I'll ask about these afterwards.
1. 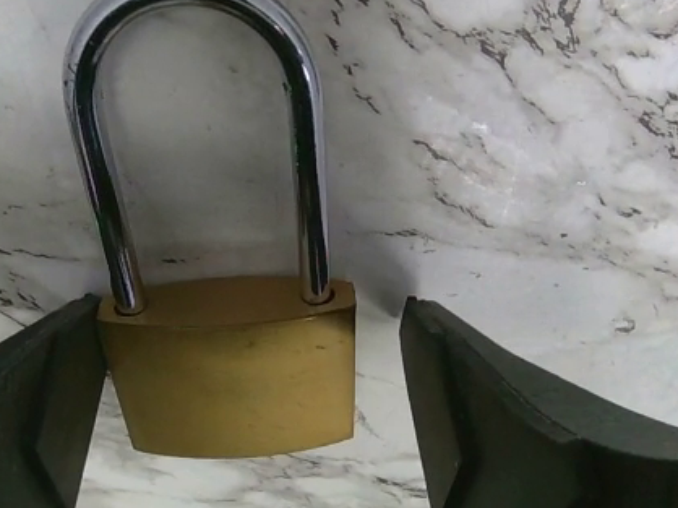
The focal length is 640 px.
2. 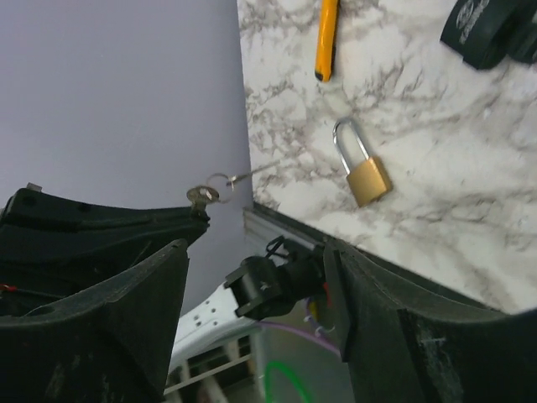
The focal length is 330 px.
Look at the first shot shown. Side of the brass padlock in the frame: left.
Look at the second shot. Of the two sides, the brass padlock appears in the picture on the right.
